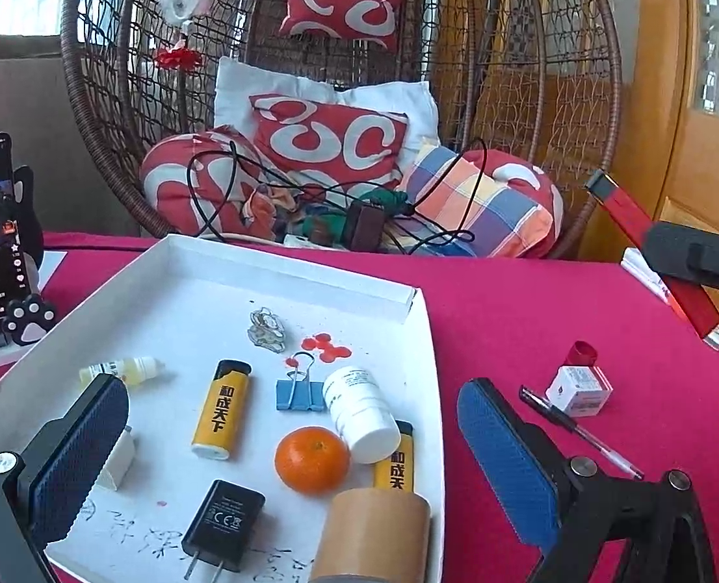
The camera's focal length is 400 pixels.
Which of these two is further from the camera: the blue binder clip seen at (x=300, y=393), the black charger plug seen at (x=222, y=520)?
It's the blue binder clip.
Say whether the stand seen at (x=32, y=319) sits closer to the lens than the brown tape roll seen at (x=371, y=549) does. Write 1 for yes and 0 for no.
0
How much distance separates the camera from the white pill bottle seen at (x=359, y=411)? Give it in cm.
22.6 cm, roughly.
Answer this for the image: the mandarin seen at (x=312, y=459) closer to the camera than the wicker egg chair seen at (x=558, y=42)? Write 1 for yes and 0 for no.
1
